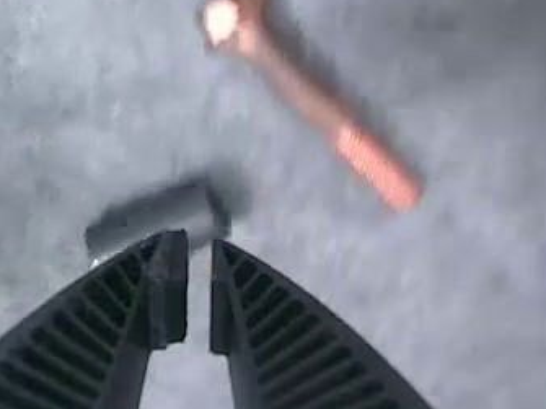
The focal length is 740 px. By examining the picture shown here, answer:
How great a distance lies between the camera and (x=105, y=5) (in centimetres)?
17.6

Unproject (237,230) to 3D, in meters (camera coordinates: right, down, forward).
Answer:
(-0.010, 0.007, 0.200)

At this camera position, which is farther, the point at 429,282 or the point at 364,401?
the point at 429,282

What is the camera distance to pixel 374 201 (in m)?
0.20

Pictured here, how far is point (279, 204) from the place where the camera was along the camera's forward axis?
0.650ft

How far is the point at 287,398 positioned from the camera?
9.6cm

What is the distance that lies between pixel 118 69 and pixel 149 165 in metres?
0.03

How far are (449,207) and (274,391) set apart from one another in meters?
0.12

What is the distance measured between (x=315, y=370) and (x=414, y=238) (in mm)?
108

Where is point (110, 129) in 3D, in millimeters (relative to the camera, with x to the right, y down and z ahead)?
(-42, -19, 188)

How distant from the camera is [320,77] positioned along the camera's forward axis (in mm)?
187

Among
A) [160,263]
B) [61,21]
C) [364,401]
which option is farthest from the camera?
[61,21]

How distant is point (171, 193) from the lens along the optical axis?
19.5 centimetres

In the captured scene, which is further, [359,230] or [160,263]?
[359,230]

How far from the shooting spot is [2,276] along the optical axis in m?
0.20

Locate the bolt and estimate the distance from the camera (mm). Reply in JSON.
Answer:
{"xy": [312, 118], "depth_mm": 188}

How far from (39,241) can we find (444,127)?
0.363 feet

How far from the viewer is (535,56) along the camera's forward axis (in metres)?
0.19

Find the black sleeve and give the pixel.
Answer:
(158, 219)
